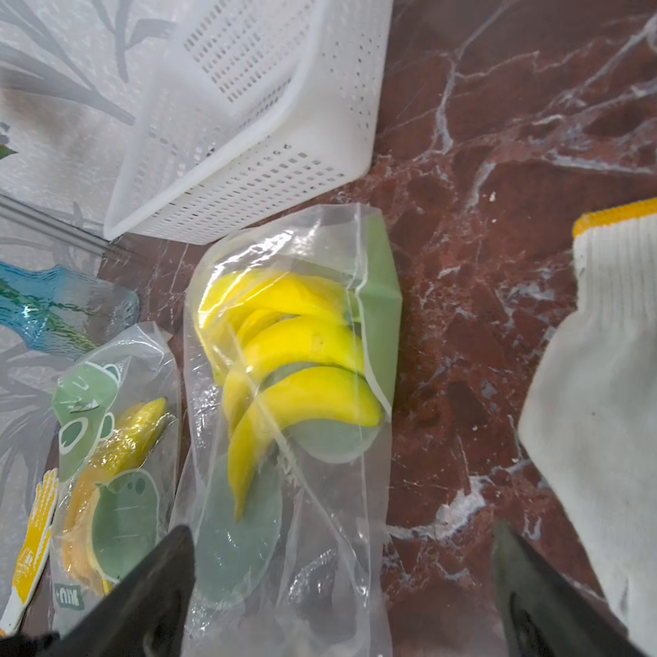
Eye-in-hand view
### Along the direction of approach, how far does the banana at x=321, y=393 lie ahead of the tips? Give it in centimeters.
14.0 centimeters from the fingertips.

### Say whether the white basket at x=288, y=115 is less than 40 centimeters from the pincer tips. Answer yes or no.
yes

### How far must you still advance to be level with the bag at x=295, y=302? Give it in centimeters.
The bag at x=295, y=302: 17.3 centimeters.

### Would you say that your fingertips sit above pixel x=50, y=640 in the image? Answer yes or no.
Yes.

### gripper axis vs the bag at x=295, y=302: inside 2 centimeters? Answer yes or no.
no

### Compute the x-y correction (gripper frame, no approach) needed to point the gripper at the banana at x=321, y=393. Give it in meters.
Move 0.014 meters to the left and 0.056 meters down.

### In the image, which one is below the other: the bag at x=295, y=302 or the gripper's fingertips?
In the image, the gripper's fingertips are below the bag at x=295, y=302.

